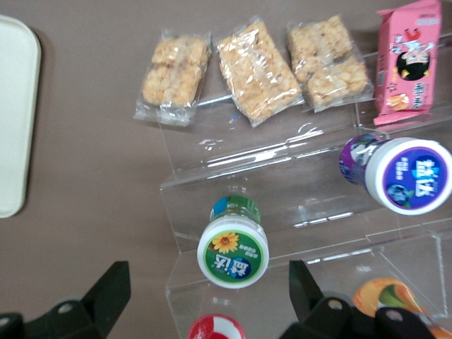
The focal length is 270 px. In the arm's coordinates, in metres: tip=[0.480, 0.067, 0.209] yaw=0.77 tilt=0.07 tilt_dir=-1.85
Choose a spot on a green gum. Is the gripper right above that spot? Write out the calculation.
Green gum: pixel (233, 251)
Spot straight below the gripper: (220, 230)
Gap right in the picture ≈ 0.009 m
Gap up in the picture ≈ -0.016 m
Picture right, in the arm's axes = (cos(yaw), sin(yaw)) = (cos(0.77), sin(0.77)) = (0.718, 0.696)
Picture up, in the arm's axes = (-sin(yaw), cos(yaw)) = (-0.696, 0.718)
Move = gap right * picture right + gap up * picture up = 0.009 * (0.718, 0.696) + (-0.016) * (-0.696, 0.718) = (0.018, -0.005) m
New position = tip + move = (0.480, 0.067) + (0.018, -0.005) = (0.498, 0.062) m
Distance to move = sqrt(0.018^2 + (-0.005)^2) = 0.019 m
Lined up (within 0.02 m)? 0.019 < 0.02, so yes
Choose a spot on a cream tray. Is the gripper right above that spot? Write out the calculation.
Cream tray: pixel (14, 113)
Spot straight below the gripper: (220, 230)
Gap right in the picture ≈ -0.293 m
Gap up in the picture ≈ 0.099 m
Picture right, in the arm's axes = (cos(yaw), sin(yaw)) = (cos(0.77), sin(0.77)) = (0.718, 0.696)
Picture up, in the arm's axes = (-sin(yaw), cos(yaw)) = (-0.696, 0.718)
Move = gap right * picture right + gap up * picture up = -0.293 * (0.718, 0.696) + 0.099 * (-0.696, 0.718) = (-0.279, -0.133) m
New position = tip + move = (0.480, 0.067) + (-0.279, -0.133) = (0.201, -0.066) m
Distance to move = sqrt((-0.279)^2 + (-0.133)^2) = 0.309 m
Lined up (within 0.02 m)? 0.309 >= 0.02, so no
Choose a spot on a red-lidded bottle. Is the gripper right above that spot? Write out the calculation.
Red-lidded bottle: pixel (217, 329)
Spot straight below the gripper: (220, 230)
Gap right in the picture ≈ -0.005 m
Gap up in the picture ≈ -0.087 m
Picture right, in the arm's axes = (cos(yaw), sin(yaw)) = (cos(0.77), sin(0.77)) = (0.718, 0.696)
Picture up, in the arm's axes = (-sin(yaw), cos(yaw)) = (-0.696, 0.718)
Move = gap right * picture right + gap up * picture up = -0.005 * (0.718, 0.696) + (-0.087) * (-0.696, 0.718) = (0.057, -0.066) m
New position = tip + move = (0.480, 0.067) + (0.057, -0.066) = (0.537, 0.001) m
Distance to move = sqrt(0.057^2 + (-0.066)^2) = 0.087 m
Lined up (within 0.02 m)? 0.087 >= 0.02, so no
